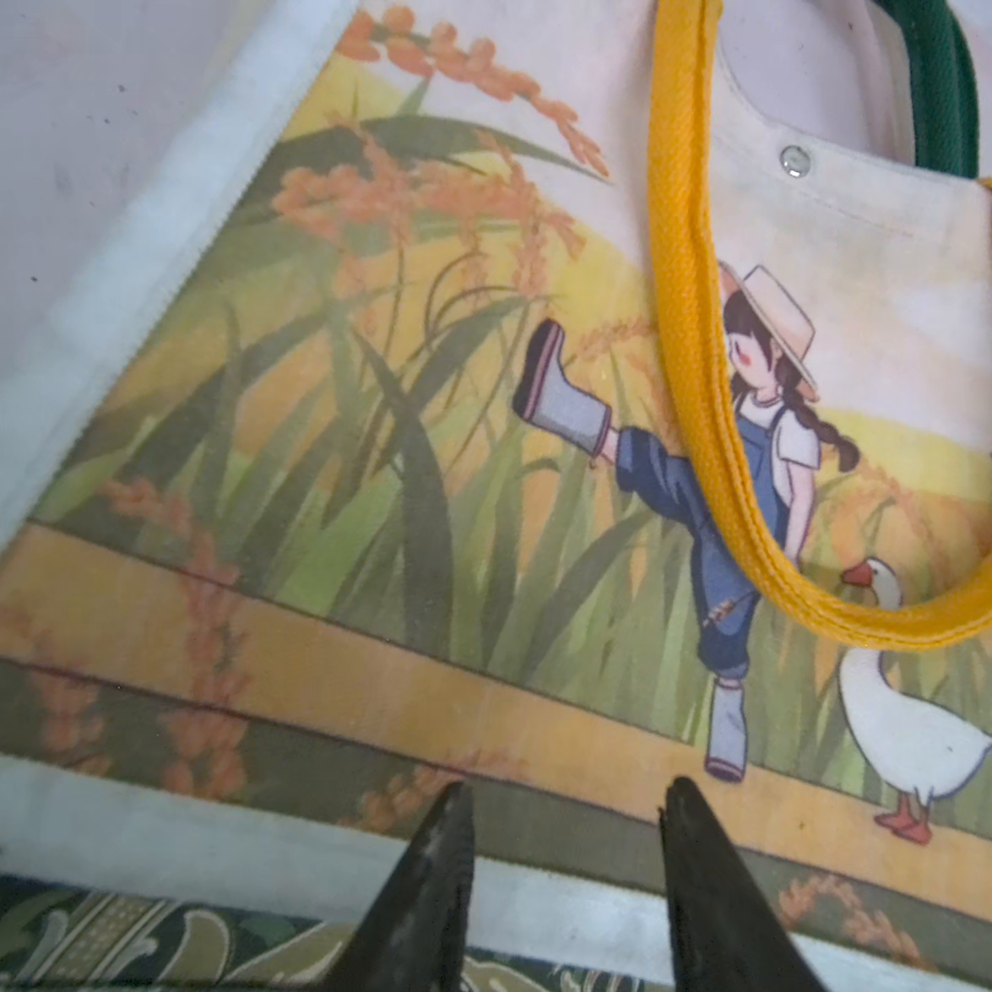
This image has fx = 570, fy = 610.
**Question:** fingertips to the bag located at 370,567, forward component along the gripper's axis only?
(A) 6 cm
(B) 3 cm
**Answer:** (A)

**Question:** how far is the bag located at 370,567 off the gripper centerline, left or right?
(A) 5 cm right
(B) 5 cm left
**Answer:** (B)

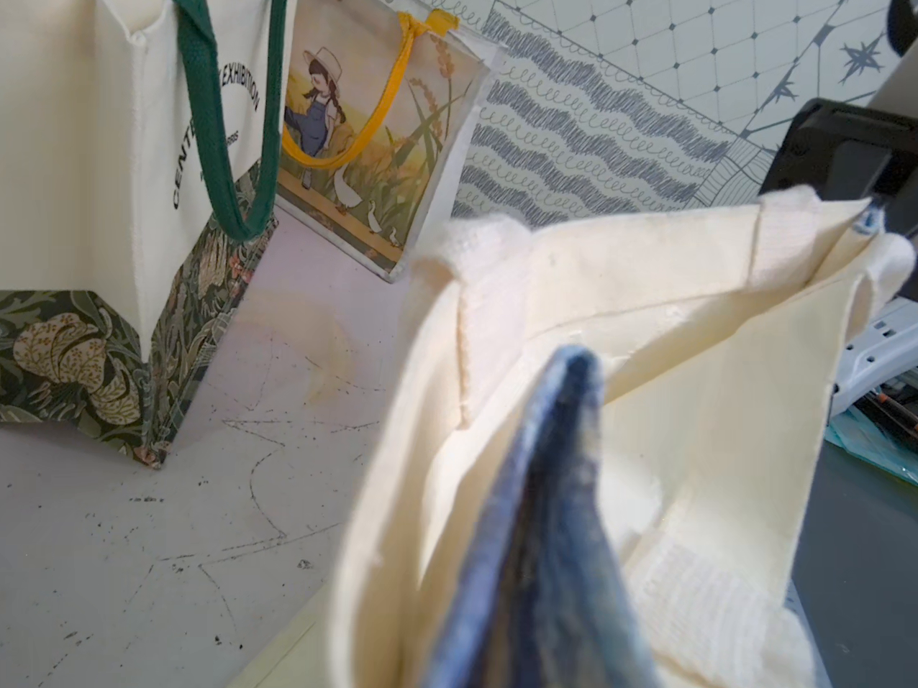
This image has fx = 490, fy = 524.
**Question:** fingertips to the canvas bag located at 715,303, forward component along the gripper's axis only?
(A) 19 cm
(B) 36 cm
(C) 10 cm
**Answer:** (C)

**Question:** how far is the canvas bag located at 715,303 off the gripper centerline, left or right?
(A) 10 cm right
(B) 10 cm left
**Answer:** (A)

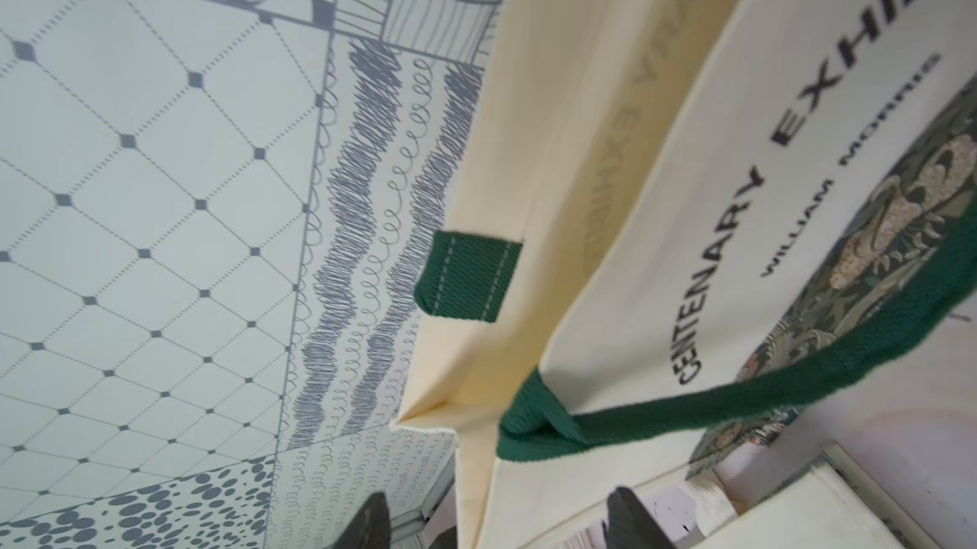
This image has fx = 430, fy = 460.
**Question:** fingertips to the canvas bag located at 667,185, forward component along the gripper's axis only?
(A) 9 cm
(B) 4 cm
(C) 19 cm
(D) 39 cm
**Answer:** (B)

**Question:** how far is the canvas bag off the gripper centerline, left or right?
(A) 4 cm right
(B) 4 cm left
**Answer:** (A)

